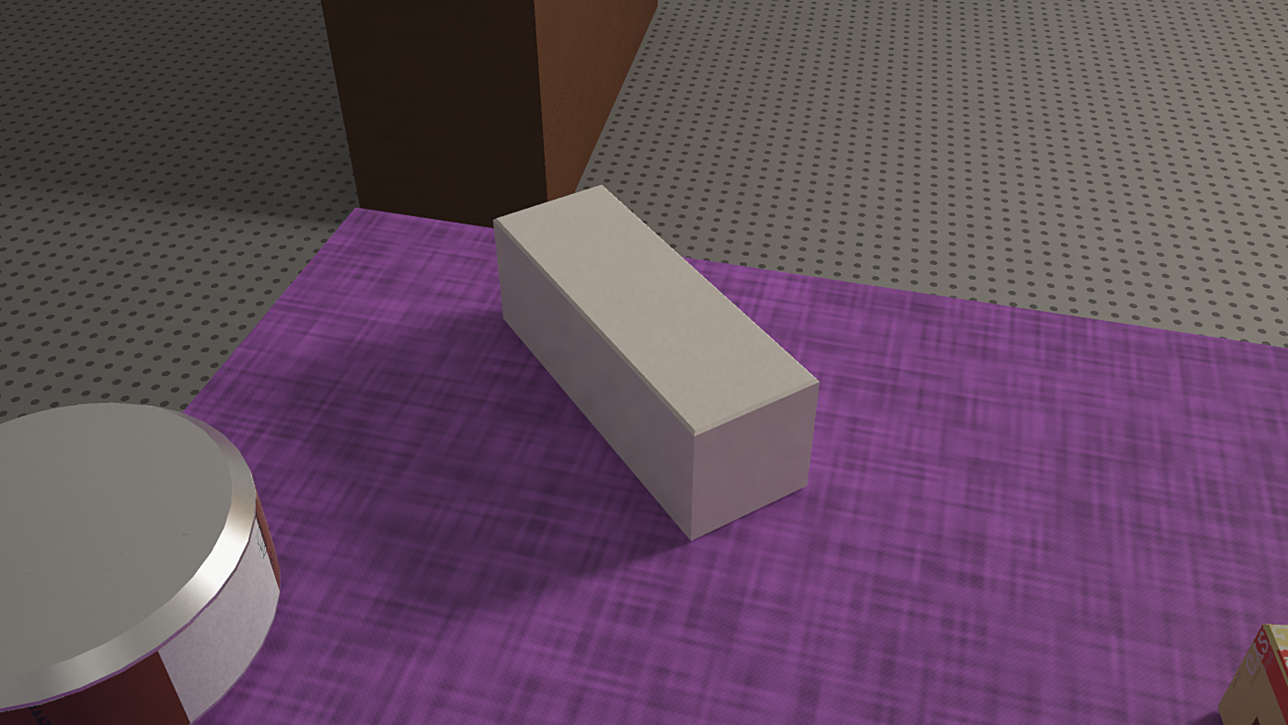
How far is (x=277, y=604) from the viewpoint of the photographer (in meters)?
0.27

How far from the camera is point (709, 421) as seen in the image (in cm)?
26.6

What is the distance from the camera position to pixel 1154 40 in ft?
6.65

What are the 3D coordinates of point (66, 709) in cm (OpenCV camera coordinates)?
(-11.0, 6.6, 22.2)

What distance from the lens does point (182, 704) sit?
239mm

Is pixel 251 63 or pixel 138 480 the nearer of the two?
pixel 138 480

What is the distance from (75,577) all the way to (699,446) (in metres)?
0.13

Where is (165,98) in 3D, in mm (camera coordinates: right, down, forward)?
(-771, -424, 1878)

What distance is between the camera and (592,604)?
0.27m

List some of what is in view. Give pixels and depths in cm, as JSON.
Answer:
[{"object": "block", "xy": [657, 359], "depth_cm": 28.4}]

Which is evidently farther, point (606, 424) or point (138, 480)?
point (606, 424)

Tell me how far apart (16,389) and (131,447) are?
4.041ft

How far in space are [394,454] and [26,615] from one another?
0.10 metres

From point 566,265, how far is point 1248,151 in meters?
1.72

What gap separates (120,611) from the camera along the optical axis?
0.750 ft

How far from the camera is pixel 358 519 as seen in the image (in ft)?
0.96

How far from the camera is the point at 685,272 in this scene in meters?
0.31

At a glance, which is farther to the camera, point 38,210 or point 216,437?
point 38,210
